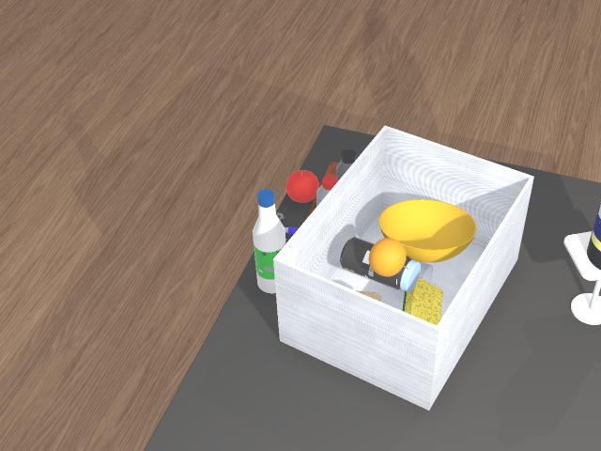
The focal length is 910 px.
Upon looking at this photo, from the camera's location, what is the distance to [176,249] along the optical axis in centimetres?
289.6

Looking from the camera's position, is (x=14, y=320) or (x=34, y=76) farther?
(x=34, y=76)

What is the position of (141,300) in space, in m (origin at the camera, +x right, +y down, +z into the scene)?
(-0.481, 0.225, 2.751)

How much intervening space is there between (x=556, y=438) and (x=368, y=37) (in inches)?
97.24

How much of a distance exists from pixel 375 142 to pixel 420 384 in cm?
47.1

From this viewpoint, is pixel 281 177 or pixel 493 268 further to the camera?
pixel 281 177

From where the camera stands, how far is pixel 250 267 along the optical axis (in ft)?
5.892

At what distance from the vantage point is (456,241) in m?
1.690

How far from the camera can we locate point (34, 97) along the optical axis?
137.34 inches

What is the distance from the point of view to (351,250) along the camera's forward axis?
162.7 cm

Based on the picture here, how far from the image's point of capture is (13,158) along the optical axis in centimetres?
323.7

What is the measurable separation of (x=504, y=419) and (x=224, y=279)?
1.400 metres

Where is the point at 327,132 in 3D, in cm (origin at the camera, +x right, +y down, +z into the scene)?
(6.1, -21.1, 208.1)

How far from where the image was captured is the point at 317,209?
5.215 ft

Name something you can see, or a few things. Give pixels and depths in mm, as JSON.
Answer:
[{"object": "bowl", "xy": [428, 228], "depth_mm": 1731}]

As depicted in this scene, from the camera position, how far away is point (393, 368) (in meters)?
1.526

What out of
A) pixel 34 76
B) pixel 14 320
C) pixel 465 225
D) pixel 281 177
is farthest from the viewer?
pixel 34 76

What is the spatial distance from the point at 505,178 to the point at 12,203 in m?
1.948
